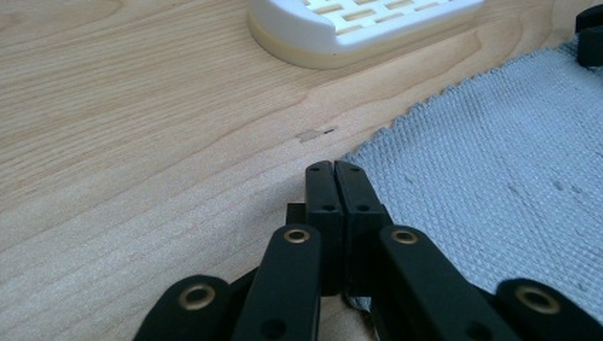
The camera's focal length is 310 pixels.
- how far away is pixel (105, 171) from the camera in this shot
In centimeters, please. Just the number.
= 10.6
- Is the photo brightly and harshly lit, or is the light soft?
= The light is soft and fairly dim, with no harsh glare.
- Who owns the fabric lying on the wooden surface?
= The photo can't tell.
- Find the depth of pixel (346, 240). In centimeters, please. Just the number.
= 7.9
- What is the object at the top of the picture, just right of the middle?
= It is a white and cream plastic item with rounded corners and rows of slots, possibly a soap dish.
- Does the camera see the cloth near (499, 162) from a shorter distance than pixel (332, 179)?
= no
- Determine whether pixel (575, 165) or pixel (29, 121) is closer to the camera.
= pixel (29, 121)
